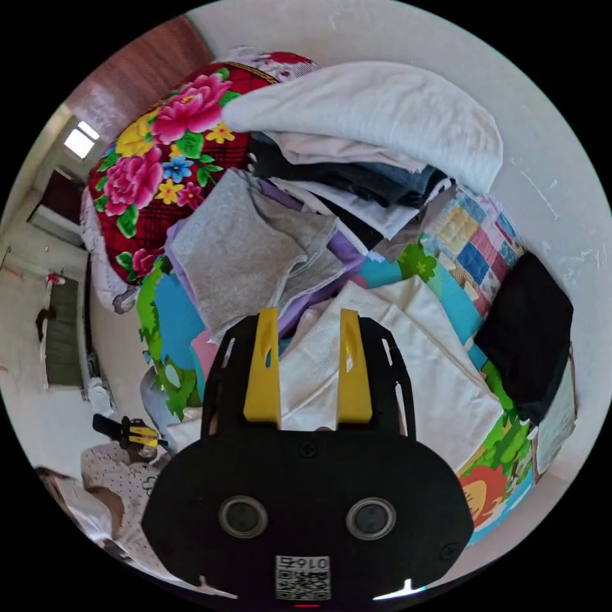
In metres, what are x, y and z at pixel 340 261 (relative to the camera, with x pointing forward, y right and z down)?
(0.267, 0.051, -0.077)

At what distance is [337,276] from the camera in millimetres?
268

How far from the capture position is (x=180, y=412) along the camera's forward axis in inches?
13.46

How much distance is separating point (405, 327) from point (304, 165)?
0.300 metres

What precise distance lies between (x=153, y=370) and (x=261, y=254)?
0.453 metres

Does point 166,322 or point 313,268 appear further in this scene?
point 166,322

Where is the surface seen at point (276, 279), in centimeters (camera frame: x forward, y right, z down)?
(25.6, -4.5, -4.6)

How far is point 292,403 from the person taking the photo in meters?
0.258

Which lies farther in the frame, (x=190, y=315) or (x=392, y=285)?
(x=190, y=315)

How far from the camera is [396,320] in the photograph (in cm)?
25.8

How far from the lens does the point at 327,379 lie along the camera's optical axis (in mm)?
257

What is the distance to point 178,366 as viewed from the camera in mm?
357

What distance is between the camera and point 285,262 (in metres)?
0.255

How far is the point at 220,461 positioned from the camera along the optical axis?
1.53 inches

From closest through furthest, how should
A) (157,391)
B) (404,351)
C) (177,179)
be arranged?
1. (404,351)
2. (177,179)
3. (157,391)

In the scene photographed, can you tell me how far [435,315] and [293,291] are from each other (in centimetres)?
23.6

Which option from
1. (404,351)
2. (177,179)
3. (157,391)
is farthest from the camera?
(157,391)

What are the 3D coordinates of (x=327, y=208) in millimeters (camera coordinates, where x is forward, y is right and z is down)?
(260, 34, -165)

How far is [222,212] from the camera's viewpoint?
322mm

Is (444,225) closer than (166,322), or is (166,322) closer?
(444,225)

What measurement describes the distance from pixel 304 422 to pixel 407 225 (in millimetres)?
368

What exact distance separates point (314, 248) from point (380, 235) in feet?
0.343

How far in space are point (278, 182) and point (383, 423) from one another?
1.285ft
